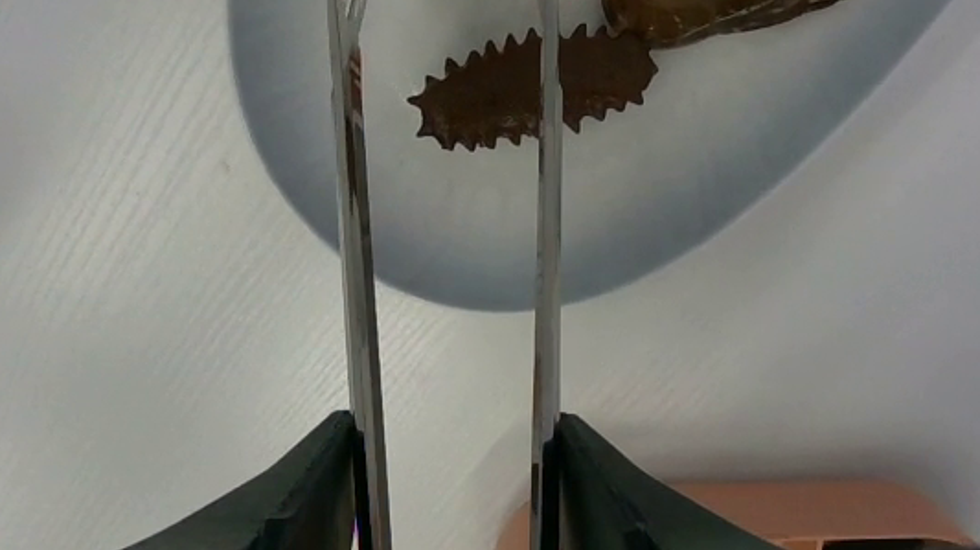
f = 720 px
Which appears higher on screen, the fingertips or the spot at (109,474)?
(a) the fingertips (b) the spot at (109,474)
(a) the fingertips

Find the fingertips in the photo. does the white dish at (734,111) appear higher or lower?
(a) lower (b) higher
(b) higher

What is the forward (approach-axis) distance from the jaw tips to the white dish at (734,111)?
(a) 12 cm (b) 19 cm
(a) 12 cm

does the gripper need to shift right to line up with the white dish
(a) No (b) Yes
(b) Yes

